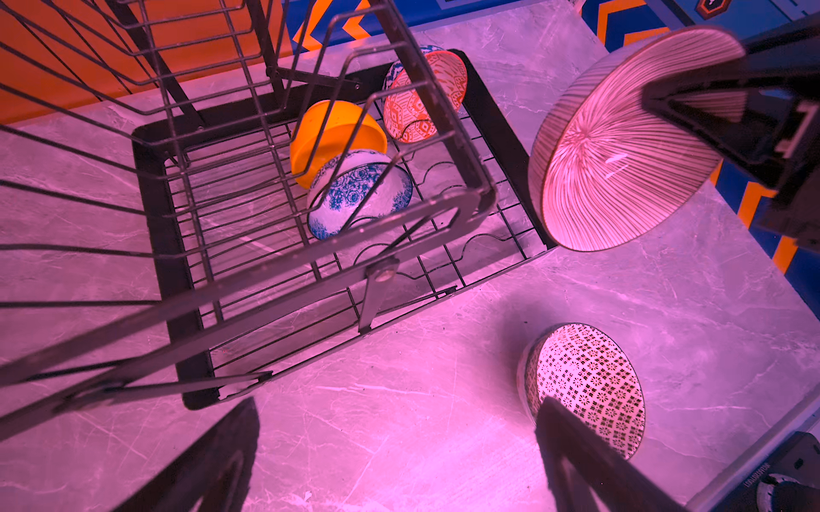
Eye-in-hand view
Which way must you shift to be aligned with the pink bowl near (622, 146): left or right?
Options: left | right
right
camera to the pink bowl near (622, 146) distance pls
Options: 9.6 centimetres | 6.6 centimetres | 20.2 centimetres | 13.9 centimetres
20.2 centimetres
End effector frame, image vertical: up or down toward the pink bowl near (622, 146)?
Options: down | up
up
